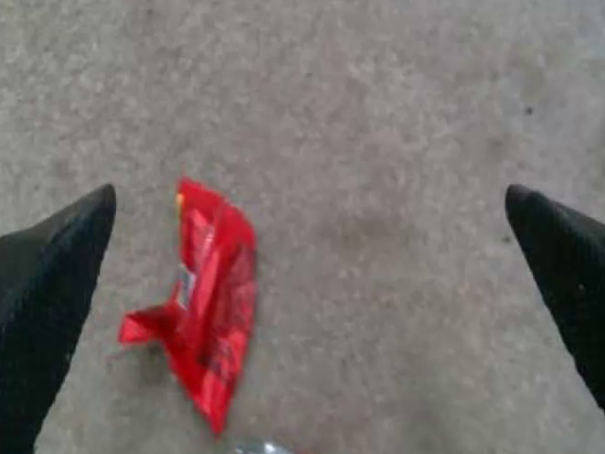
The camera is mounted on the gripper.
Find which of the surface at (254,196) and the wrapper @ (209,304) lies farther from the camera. The surface at (254,196).
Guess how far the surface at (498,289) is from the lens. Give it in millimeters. About 226 millimetres.
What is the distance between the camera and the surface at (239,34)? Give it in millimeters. It's 256 millimetres away.
